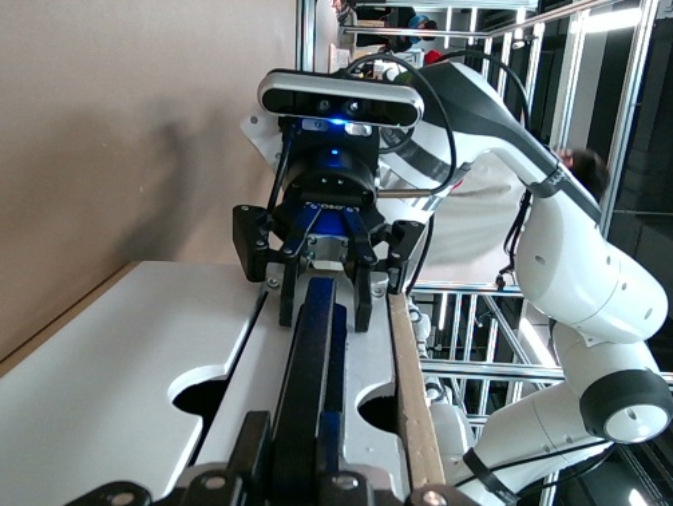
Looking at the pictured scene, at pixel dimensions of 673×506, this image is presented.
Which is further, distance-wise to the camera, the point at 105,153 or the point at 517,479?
the point at 517,479

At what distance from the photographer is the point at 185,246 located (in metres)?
0.53

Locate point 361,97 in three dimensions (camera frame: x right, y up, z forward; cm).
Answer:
(1.6, 10.1, 33.4)

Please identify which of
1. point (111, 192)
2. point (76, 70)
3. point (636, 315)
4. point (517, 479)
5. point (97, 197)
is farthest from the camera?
point (517, 479)

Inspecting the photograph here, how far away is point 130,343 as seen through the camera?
26.9cm

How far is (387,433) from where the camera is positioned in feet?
0.70

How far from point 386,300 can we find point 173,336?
5.37 inches

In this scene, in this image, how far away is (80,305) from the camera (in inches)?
12.52

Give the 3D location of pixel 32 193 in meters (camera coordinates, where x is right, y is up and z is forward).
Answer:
(-0.160, 0.031, 0.268)

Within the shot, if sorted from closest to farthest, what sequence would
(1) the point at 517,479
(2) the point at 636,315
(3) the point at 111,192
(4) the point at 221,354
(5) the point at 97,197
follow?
(4) the point at 221,354, (5) the point at 97,197, (3) the point at 111,192, (2) the point at 636,315, (1) the point at 517,479

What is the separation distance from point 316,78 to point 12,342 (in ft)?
0.76

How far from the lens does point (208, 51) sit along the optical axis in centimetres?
57.2

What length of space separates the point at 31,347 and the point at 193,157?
0.31 metres

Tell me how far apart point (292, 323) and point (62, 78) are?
0.631ft

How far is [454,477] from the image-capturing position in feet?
2.57

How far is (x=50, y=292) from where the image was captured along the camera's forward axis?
0.953 feet

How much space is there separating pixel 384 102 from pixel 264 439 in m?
0.25

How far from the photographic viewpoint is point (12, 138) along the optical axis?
24.9cm

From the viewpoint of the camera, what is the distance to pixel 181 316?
0.30m

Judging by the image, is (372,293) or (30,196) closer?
(30,196)

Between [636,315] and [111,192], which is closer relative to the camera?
[111,192]

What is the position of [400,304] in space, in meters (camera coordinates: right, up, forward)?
(0.041, -0.033, 0.338)

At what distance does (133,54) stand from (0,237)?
7.68 inches
